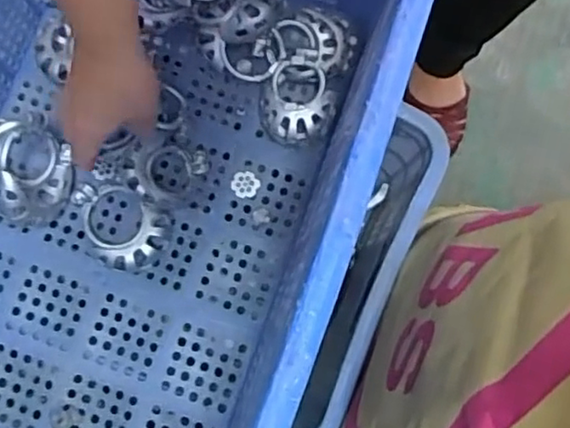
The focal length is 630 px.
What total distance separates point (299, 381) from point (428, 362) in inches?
5.51

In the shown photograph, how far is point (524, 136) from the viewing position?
93.4cm

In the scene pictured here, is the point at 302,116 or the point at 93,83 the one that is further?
the point at 302,116

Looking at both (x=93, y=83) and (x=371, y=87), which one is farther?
(x=93, y=83)

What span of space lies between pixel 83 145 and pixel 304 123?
20.8cm

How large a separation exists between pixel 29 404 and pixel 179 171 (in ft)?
0.855

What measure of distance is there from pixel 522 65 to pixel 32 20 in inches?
27.41

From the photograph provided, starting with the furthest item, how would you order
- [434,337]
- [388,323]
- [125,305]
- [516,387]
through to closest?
[125,305]
[388,323]
[434,337]
[516,387]

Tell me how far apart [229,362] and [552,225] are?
305 mm

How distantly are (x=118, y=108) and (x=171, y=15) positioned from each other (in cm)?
17.1

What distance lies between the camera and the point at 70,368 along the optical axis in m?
0.581

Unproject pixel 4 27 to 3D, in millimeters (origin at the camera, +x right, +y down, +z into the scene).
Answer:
(-259, -172, 555)

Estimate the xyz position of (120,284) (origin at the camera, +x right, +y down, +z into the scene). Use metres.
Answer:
(-0.159, 0.067, 0.596)

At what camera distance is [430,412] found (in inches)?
15.51

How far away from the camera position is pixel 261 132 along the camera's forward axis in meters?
0.615

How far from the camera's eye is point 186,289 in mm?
596

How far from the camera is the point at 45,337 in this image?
1.917ft

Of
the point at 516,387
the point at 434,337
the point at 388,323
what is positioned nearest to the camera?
the point at 516,387

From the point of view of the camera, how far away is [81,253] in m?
0.600

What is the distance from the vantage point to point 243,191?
2.001ft

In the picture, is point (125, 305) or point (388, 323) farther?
point (125, 305)

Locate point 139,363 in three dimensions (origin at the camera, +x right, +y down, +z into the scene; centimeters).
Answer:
(-13.6, 13.9, 58.3)

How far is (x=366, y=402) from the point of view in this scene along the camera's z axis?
516mm
